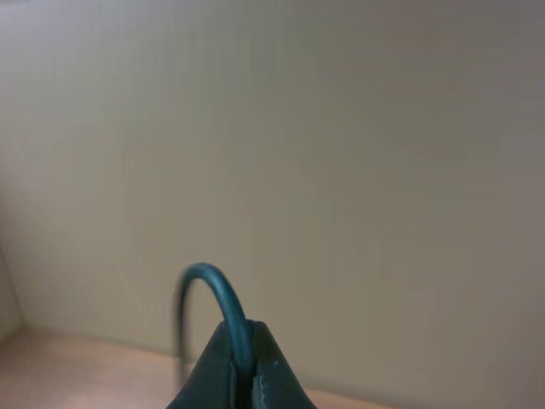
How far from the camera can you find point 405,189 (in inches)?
22.27

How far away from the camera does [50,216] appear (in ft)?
2.57

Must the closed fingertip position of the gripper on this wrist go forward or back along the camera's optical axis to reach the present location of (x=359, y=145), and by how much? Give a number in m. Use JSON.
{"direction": "forward", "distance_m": 0.465}

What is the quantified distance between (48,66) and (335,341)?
740 mm

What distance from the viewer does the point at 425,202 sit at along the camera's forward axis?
22.26 inches

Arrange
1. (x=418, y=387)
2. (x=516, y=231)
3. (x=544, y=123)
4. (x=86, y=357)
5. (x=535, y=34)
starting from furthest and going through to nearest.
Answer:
(x=86, y=357)
(x=418, y=387)
(x=516, y=231)
(x=544, y=123)
(x=535, y=34)

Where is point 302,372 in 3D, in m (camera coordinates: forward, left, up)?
(0.750, -0.060, -0.338)

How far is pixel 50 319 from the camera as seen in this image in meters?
0.92

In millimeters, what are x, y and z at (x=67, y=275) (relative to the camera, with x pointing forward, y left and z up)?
(838, 488, -169)

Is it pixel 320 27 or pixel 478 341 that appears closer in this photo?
pixel 320 27

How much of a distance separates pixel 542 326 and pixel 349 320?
11.26 inches

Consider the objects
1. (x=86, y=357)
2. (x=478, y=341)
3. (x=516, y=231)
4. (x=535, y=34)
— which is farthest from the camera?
(x=86, y=357)

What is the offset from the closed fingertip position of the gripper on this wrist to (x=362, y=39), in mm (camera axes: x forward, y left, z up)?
(409, -128, 257)

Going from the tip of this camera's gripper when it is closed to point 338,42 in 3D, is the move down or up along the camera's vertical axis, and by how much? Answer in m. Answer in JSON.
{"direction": "up", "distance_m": 0.257}

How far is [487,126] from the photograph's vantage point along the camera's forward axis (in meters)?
0.51

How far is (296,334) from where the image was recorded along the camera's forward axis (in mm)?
719

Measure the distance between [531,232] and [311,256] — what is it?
1.046 feet

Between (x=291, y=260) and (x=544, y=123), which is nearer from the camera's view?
(x=544, y=123)

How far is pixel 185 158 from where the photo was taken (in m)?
0.64

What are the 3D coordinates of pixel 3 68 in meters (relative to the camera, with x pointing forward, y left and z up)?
(0.669, 0.521, 0.264)

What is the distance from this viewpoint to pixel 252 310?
2.387 feet

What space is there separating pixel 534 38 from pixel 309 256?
0.42 m

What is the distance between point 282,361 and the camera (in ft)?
0.23

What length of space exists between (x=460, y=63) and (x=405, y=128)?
10.2 centimetres

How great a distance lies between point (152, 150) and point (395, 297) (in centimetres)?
49.4

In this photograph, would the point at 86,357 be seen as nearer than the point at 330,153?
No

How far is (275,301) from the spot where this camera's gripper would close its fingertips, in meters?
0.63
